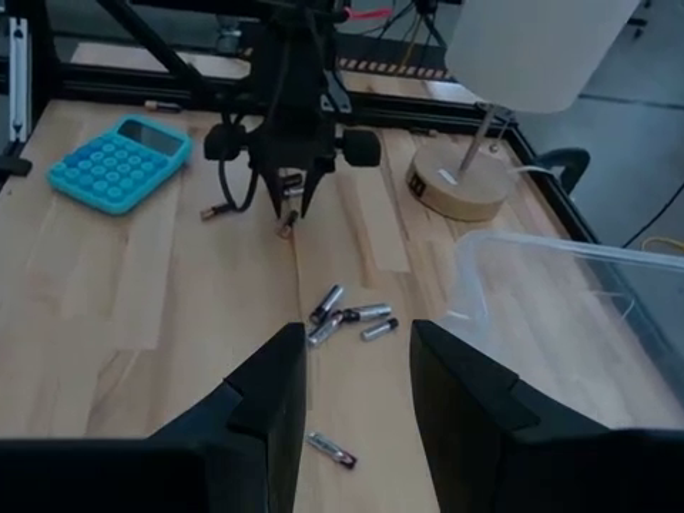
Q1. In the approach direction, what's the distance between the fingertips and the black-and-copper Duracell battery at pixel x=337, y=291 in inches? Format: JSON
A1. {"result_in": 13.8}

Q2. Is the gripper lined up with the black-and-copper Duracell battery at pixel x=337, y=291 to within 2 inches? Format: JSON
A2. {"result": false}

